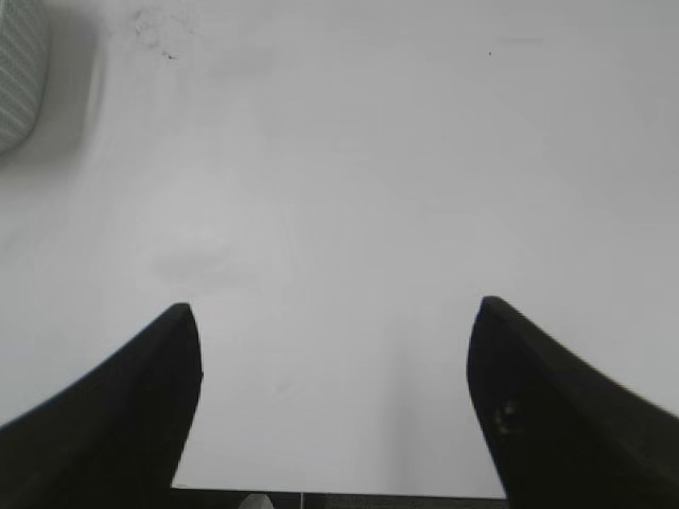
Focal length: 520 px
Say the depth of the basket near column 16, row 74. Use inches. Format: JSON
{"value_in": 13.3}
